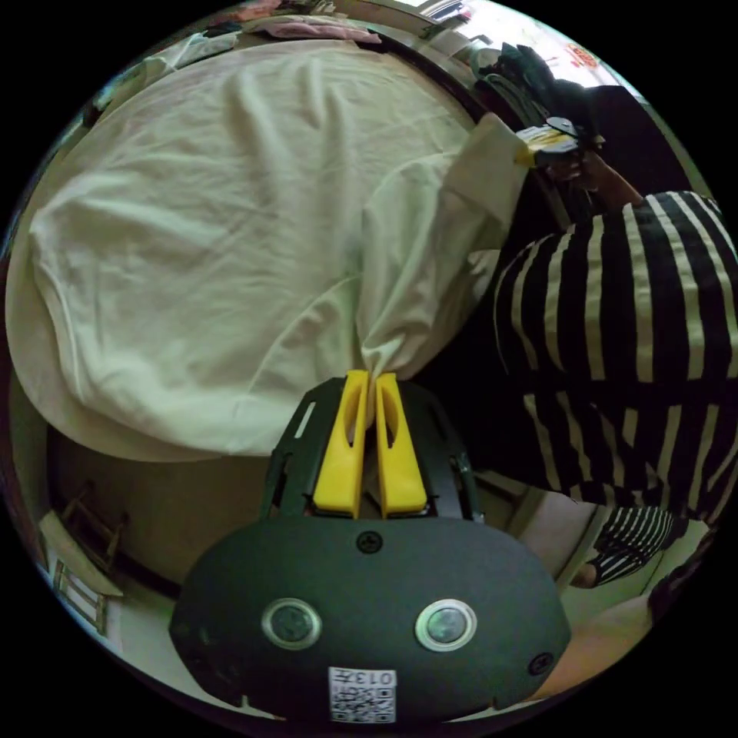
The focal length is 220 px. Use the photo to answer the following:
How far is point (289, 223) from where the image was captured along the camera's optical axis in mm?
145

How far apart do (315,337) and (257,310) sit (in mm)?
51

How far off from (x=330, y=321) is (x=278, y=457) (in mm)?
124

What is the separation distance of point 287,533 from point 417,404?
7.3 centimetres

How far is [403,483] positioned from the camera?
6.6cm

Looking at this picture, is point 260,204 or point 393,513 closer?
point 393,513

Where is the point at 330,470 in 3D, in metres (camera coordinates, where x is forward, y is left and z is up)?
(0.070, 0.015, -0.033)

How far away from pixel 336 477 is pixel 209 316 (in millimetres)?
149

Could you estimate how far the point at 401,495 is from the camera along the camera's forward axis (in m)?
0.063

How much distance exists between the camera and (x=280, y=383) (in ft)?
0.525

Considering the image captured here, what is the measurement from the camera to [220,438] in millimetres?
128

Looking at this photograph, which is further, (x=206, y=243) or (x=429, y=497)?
(x=206, y=243)

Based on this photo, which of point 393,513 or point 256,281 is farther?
point 256,281

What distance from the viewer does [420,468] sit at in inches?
2.82

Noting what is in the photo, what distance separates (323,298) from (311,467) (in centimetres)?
13.8

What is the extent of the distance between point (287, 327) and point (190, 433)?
4.28 inches

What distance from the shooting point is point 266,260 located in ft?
0.472

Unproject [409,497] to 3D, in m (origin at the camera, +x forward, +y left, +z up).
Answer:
(0.062, -0.012, -0.039)

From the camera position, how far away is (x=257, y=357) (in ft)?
0.500

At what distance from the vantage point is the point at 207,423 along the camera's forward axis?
125mm

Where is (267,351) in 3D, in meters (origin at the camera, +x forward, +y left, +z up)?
(0.155, 0.081, 0.018)
